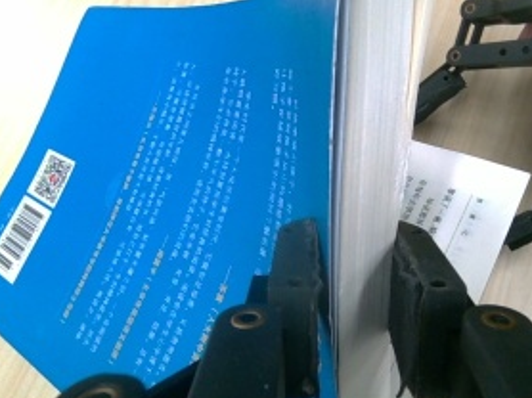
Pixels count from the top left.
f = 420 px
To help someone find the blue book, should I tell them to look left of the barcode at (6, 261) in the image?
No.
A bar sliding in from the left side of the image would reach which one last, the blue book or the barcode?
The blue book.
